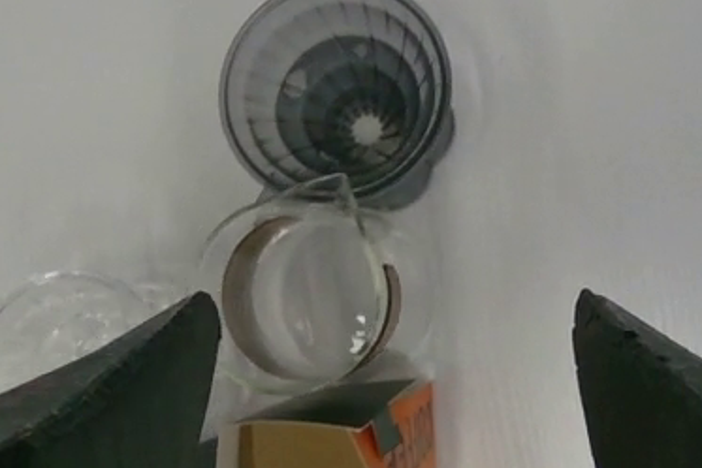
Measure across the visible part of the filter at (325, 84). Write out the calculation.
True span ≈ 10.2 cm
Opposite edges: (225, 68), (448, 105)
Span in pixels = √((448 − 225)² + (105 − 68)²) = 226 px
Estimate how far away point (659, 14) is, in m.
0.40
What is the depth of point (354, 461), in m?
0.27
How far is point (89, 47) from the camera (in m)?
0.43
